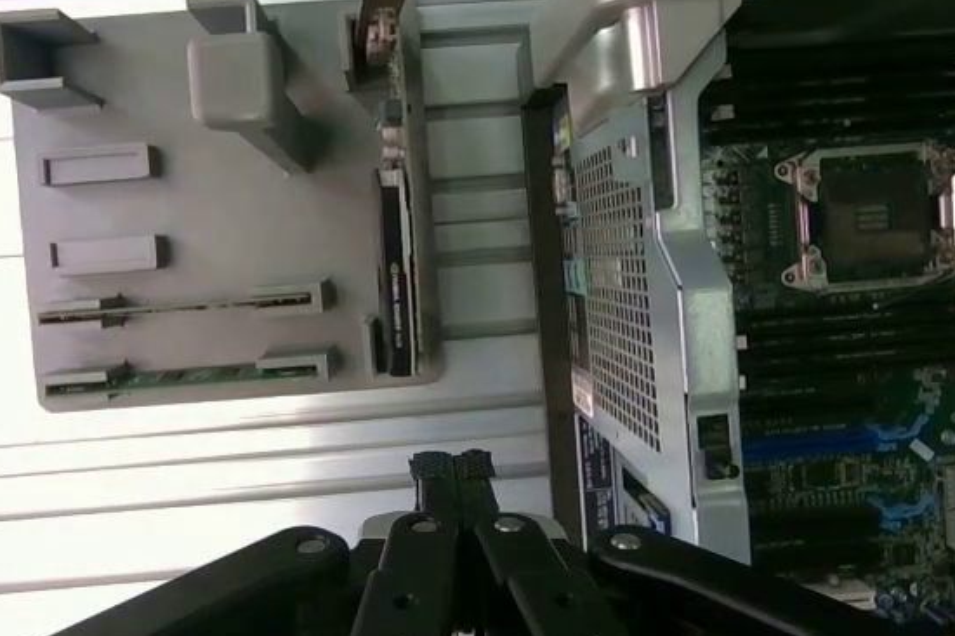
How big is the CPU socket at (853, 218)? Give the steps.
Physical size ≈ 8.2 cm
Edges: (795, 222), (951, 212)
Size in pixels = √((951 - 795)² + (222 - 212)²) = 156 px
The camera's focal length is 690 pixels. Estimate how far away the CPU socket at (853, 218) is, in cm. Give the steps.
Depth = focal length · physical size / size in pixels = 690 · 8.2 / 156 = 36.3 cm
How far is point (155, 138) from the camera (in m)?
0.358
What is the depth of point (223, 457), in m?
0.371
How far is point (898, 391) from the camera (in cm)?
36.1
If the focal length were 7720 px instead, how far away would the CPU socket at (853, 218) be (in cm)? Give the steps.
Depth = focal length · physical size / size in pixels = 7720 · 8.2 / 156 = 405.8 cm
